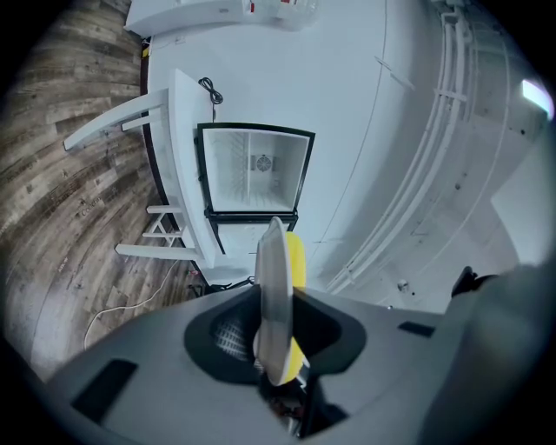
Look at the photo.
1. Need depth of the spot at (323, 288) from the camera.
2561 millimetres
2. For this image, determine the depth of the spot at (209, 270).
1984 millimetres
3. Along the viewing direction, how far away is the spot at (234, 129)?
396 millimetres
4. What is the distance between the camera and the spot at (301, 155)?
519 millimetres
